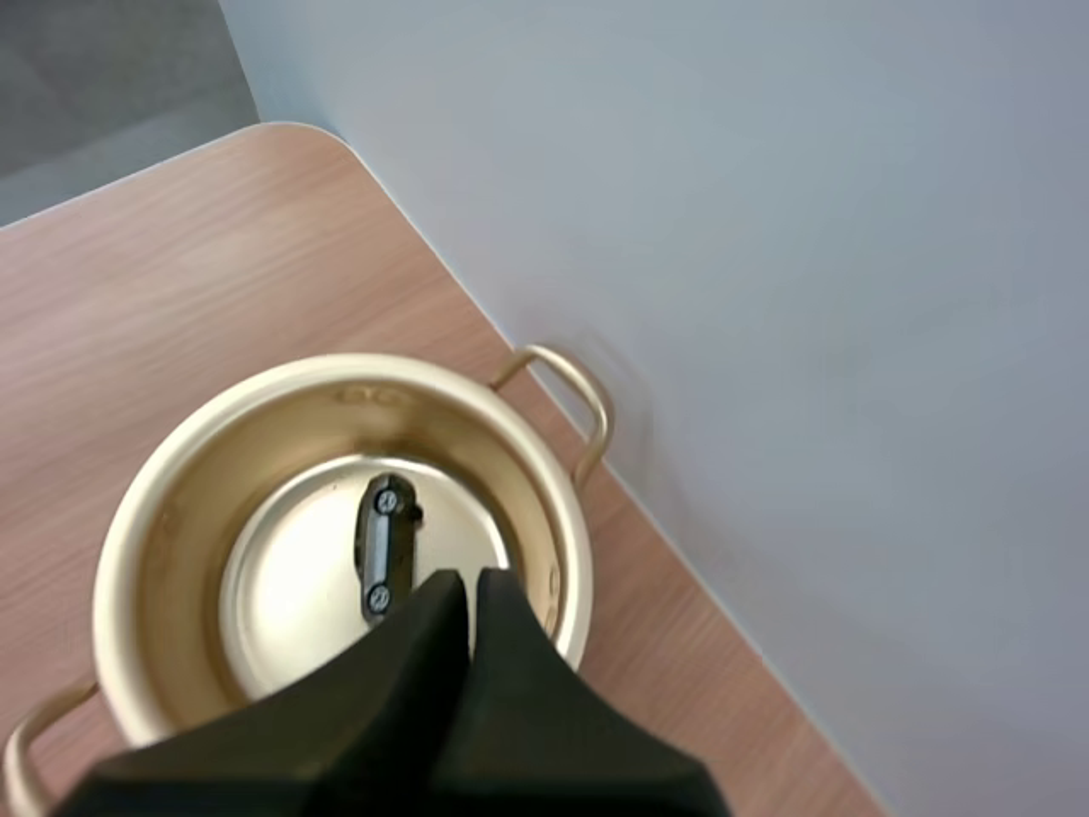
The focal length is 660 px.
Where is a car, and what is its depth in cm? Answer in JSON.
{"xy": [383, 548], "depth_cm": 27.6}
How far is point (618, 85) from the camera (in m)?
0.17
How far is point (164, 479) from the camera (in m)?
0.23
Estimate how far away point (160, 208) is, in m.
0.35
